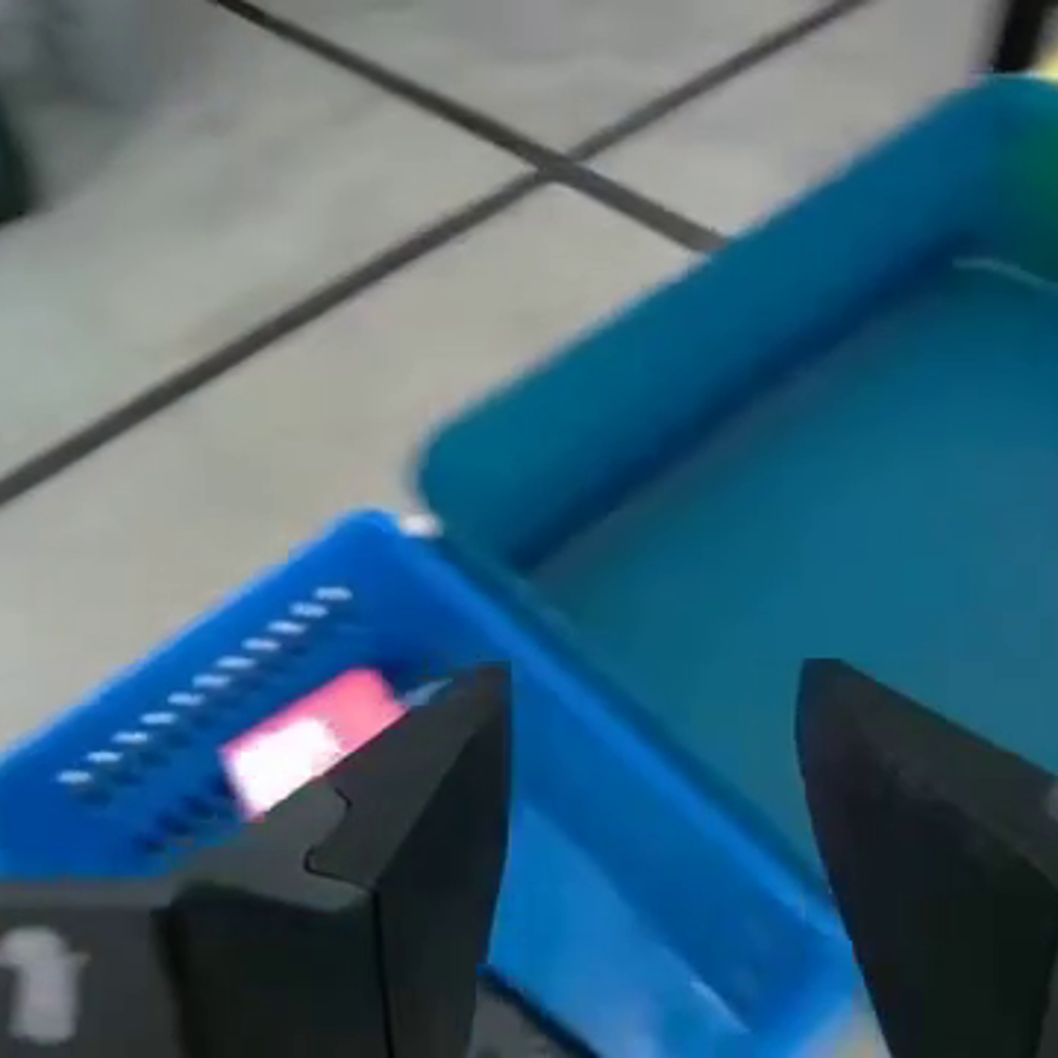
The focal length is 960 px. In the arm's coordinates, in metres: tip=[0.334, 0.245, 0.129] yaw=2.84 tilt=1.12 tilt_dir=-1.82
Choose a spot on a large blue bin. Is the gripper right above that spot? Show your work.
Large blue bin: pixel (665, 936)
Where the gripper would land: (688, 1049)
Offset right in the image ~ -0.003 m
Offset up in the image ~ 0.022 m
Image right, in the arm's axes = (cos(yaw), sin(yaw)) = (cos(2.84), sin(2.84)) = (-0.955, 0.297)
Image up, in the arm's axes = (-sin(yaw), cos(yaw)) = (-0.297, -0.955)
Move = offset right * image right + offset up * image up = -0.003 * (-0.955, 0.297) + 0.022 * (-0.297, -0.955) = (-0.004, -0.022) m
Target = tip + move = (0.334, 0.245) + (-0.004, -0.022) = (0.330, 0.223) m
Length of the move = sqrt((-0.004)**2 + (-0.022)**2) = 0.022 m
Lined up (within 0.02 m)? 0.022 >= 0.02, so no
